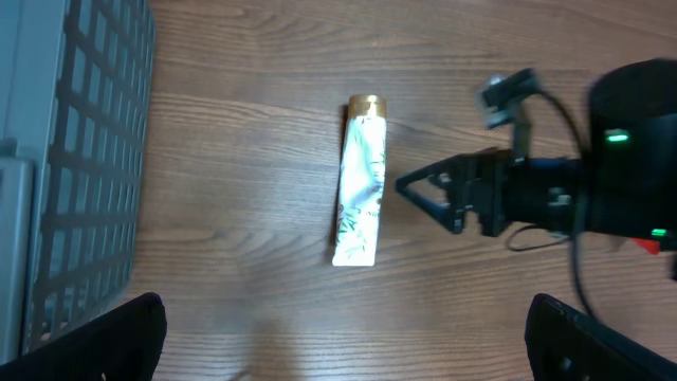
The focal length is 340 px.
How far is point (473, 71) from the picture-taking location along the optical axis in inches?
19.94

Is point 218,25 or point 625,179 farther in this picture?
point 218,25

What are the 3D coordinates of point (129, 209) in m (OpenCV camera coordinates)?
(-0.210, 0.017, 0.339)

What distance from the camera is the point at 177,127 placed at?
0.413 m

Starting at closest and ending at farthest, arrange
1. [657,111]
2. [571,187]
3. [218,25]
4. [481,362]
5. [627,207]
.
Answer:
[657,111] → [627,207] → [571,187] → [218,25] → [481,362]

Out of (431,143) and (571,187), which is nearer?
(571,187)

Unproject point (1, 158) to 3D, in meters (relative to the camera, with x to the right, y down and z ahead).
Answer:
(-0.131, -0.013, 0.132)

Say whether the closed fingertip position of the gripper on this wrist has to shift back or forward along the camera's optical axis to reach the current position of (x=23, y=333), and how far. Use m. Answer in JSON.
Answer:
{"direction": "forward", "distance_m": 0.067}

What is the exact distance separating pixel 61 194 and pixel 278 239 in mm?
258

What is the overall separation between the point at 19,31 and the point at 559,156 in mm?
614

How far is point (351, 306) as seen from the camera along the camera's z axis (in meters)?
0.445

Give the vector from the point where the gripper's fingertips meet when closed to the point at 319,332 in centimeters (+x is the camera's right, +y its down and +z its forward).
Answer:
(-2.5, 14.5, 33.9)

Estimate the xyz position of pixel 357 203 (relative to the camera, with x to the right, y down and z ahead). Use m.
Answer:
(0.020, 0.014, 0.415)

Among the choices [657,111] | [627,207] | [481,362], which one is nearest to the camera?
[657,111]

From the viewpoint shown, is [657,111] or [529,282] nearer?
[657,111]

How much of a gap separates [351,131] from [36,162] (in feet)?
1.038

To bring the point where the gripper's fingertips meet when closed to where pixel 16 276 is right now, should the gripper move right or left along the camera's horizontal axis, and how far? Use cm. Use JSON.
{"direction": "left", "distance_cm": 14.3}

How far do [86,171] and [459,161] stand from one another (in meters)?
0.268

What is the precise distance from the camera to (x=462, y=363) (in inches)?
18.60

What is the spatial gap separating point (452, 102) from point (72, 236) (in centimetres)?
46.1

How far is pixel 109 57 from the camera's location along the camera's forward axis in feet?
0.822

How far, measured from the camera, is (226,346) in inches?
16.10

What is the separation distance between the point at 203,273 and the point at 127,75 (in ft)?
0.753

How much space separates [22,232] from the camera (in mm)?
150

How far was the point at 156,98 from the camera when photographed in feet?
1.345

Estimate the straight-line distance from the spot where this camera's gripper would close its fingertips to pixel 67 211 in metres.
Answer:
0.193

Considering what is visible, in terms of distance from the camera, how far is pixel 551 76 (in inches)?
21.11
